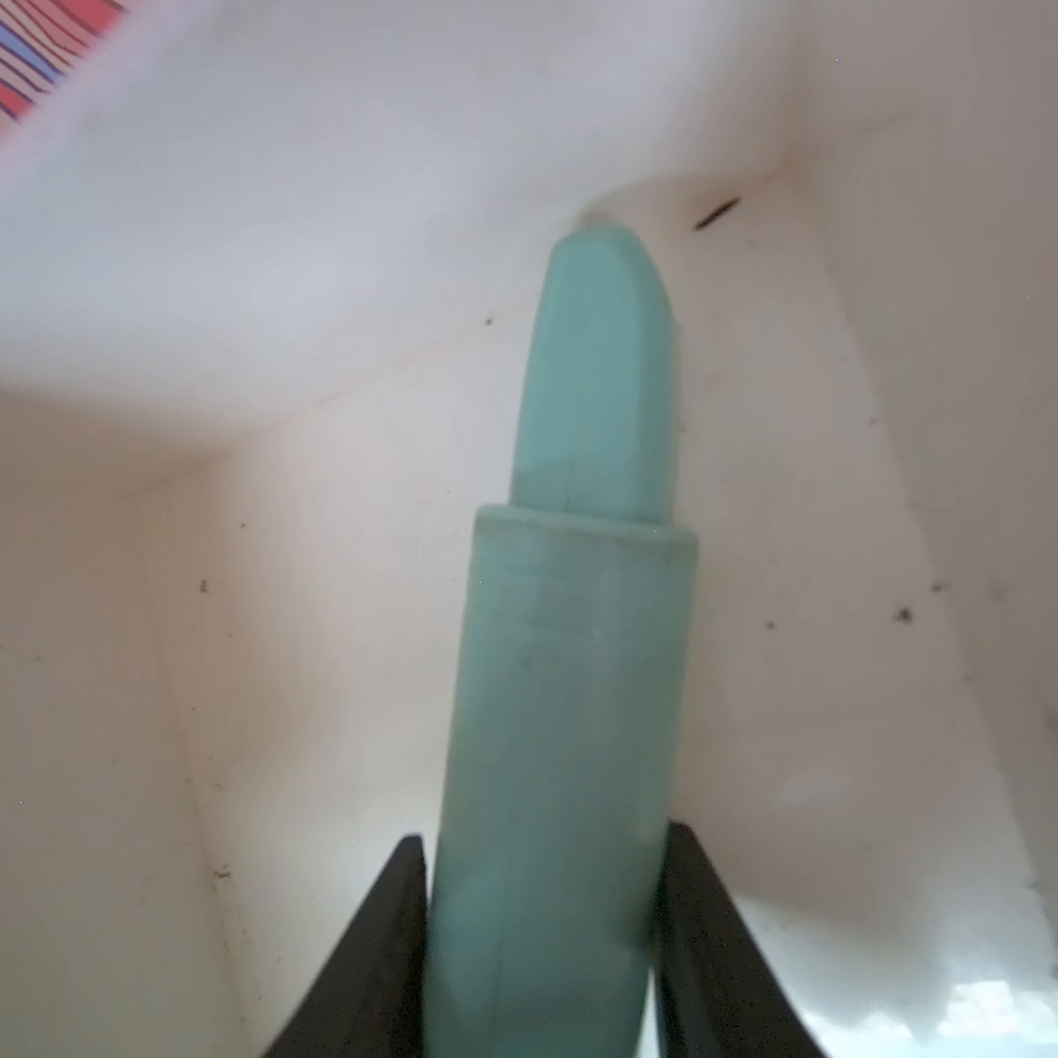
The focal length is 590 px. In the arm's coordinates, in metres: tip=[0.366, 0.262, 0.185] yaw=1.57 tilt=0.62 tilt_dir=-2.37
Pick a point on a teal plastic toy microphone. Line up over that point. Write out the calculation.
Teal plastic toy microphone: at (577, 964)
Where the gripper would land: (540, 866)
Gap right in the image ≈ 0.013 m
Gap up in the image ≈ 0.000 m
Image right, in the arm's axes = (cos(yaw), sin(yaw)) = (cos(1.57), sin(1.57)) = (0.001, 1.000)
Image up, in the arm's axes = (-sin(yaw), cos(yaw)) = (-1.000, 0.001)
Move = gap right × image right + gap up × image up = 0.013 × (0.001, 1.000) + 0.000 × (-1.000, 0.001) = (0.000, 0.013) m
New position = tip + move = (0.366, 0.262) + (0.000, 0.013) = (0.366, 0.275) m
Length of the move = √(0.000² + 0.013²) = 0.013 m
Already lined up (within 0.02 m)? 0.013 < 0.02, so yes
